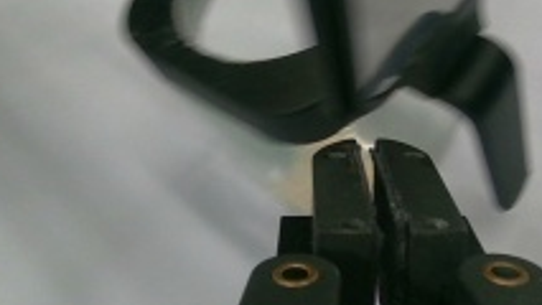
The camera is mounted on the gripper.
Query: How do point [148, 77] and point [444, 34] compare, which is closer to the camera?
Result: point [444, 34]
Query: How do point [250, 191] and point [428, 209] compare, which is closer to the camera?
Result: point [428, 209]
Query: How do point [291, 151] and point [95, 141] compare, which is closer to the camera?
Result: point [291, 151]
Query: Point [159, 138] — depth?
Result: 24.1 centimetres
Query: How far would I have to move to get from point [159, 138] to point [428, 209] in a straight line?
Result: 17.6 centimetres
